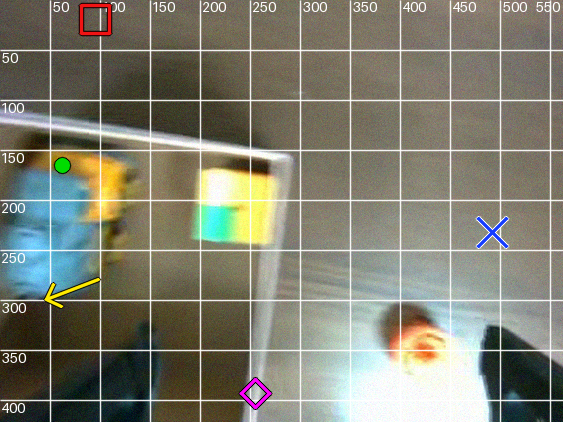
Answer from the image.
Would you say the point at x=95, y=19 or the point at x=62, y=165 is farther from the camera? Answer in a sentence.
The point at x=95, y=19 sits farther back.
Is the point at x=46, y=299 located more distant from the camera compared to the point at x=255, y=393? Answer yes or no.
Yes.
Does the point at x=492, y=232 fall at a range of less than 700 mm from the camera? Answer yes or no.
Yes.
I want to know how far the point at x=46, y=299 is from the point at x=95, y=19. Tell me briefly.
roughly 230 mm
